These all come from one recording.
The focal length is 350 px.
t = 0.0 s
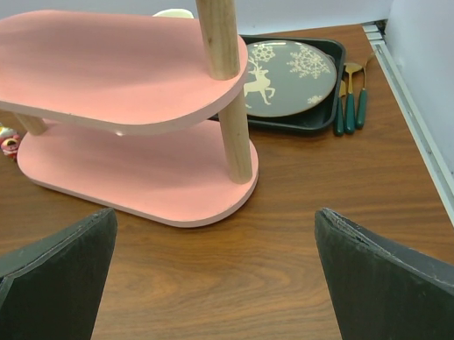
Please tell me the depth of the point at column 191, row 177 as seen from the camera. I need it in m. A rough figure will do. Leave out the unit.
0.46
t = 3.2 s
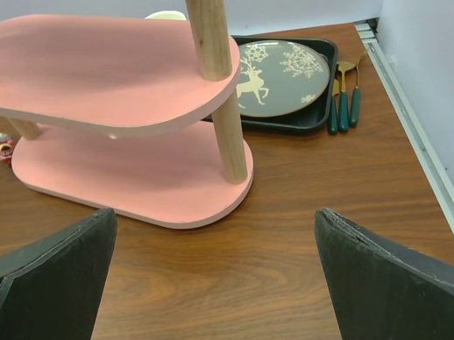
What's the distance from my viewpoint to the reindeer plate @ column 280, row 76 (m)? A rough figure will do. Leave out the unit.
0.60
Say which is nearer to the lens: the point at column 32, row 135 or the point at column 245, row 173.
point at column 245, row 173
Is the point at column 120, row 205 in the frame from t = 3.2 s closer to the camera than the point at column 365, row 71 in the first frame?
yes
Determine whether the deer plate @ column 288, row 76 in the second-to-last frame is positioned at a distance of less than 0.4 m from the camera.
no
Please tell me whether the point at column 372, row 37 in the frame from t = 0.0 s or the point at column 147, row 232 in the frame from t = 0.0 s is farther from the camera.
point at column 372, row 37 in the frame from t = 0.0 s
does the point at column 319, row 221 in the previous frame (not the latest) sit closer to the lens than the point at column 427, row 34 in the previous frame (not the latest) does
yes
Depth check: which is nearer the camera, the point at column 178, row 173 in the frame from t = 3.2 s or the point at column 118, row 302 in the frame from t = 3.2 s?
point at column 118, row 302 in the frame from t = 3.2 s
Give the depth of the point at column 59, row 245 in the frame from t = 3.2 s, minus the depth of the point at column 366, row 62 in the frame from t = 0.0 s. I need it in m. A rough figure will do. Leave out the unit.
-0.52
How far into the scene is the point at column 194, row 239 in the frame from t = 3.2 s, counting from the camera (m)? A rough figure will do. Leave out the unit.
0.44
